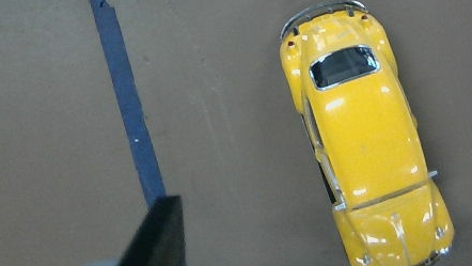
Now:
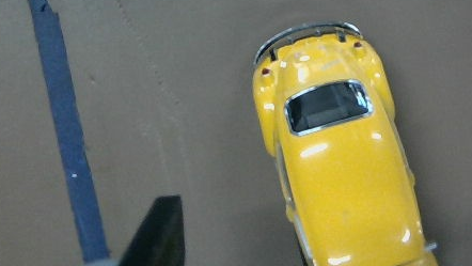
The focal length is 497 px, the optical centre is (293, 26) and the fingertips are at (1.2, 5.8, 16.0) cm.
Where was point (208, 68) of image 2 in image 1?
[242, 45]
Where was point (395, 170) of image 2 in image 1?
[401, 116]
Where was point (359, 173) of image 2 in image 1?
[372, 119]
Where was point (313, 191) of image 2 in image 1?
[337, 135]
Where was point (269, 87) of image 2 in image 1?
[295, 55]
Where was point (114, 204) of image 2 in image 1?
[171, 161]
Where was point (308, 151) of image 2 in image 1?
[330, 102]
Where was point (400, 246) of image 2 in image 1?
[409, 176]
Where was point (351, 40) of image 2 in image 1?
[359, 14]
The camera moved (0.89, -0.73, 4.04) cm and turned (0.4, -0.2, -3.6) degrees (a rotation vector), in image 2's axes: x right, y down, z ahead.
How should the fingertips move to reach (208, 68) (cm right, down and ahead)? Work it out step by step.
Match in image 1: (242, 45)
Lens distortion: small
With the camera's turn undone = (242, 45) rotated by (-0.4, 0.2, 3.6) degrees = (243, 45)
Disparity in x = 243 - 208 = 35 px
Pixels from centre = 243 - 293 = -50 px
Depth = (focal length × move right - pixels from centre × move ahead) / disparity = (497 × 0.89 - (-50) × 4.04) / 35 = (442.33 - (-202)) / 35 = 644.33 / 35 = 18.4 cm
Right of the camera = (x - centre x) × depth / focal length = (208 - 293) × 18.4 / 497 = -3.1 cm
Down from the camera = (y - centre y) × depth / focal length = (68 - 26) × 18.4 / 497 = 1.6 cm
Offset = (right, down, depth) - fingertips = (-3.1, 1.6, 18.4) - (1.2, 5.8, 16.0) = (-4.3, -4.2, 2.4) cm
Would the fingertips close on that exact spot? no
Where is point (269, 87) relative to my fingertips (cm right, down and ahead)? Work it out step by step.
Match in image 1: (295, 55)
Lens distortion: small
With the camera's turn undone = (295, 55) rotated by (-0.4, 0.2, 3.6) degrees = (295, 59)
Disparity in y = 59 - 87 = -28 px
Pixels from centre = 59 - 26 = 33 px
Depth = (focal length × move down - pixels from centre × move ahead) / disparity = (497 × (-0.73) - 33 × 4.04) / (-28) = (-362.81 - 133.32) / (-28) = -496.13 / (-28) = 17.7 cm
Right of the camera = (x - centre x) × depth / focal length = (269 - 293) × 17.7 / 497 = -0.9 cm
Down from the camera = (y - centre y) × depth / focal length = (87 - 26) × 17.7 / 497 = 2.2 cm
Offset = (right, down, depth) - fingertips = (-0.9, 2.2, 17.7) - (1.2, 5.8, 16.0) = (-2.1, -3.6, 1.7) cm
Would the fingertips close on that exact spot? no
